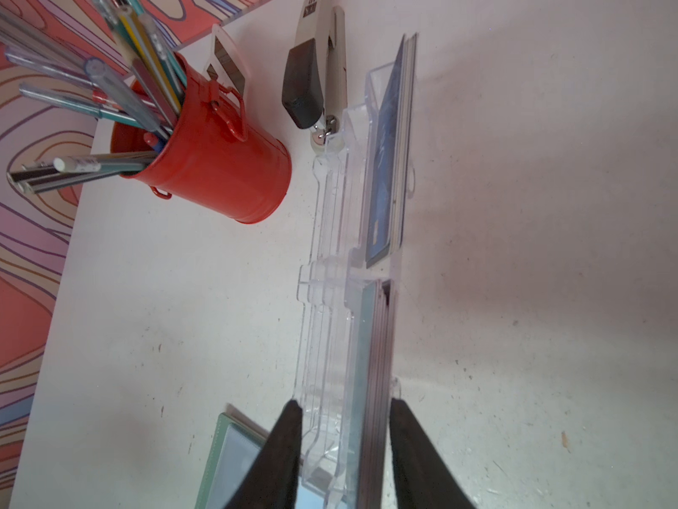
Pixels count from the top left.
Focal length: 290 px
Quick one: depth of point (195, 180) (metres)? I'd estimate 0.222 metres.
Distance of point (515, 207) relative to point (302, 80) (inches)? Best guess: 7.1 inches.
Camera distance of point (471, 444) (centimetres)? It's roughly 17.5 centimetres from the lens.
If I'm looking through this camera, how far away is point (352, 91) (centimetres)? Roughly 27.1 centimetres from the viewpoint.
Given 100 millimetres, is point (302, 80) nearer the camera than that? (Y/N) N
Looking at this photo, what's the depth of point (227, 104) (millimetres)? Looks like 220 millimetres.
